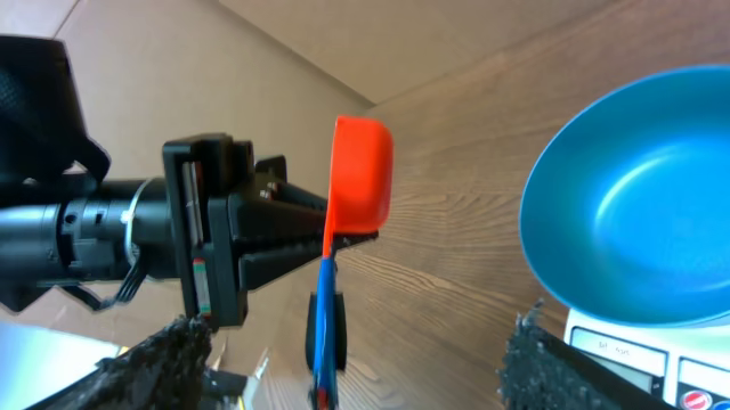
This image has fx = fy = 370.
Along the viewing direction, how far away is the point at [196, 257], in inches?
7.0 inches
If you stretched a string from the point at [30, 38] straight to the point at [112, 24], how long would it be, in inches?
27.3 inches
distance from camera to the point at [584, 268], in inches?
11.1 inches
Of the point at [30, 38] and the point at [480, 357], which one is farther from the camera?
the point at [480, 357]
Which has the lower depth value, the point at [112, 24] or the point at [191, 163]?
the point at [191, 163]
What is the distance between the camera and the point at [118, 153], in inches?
28.5 inches
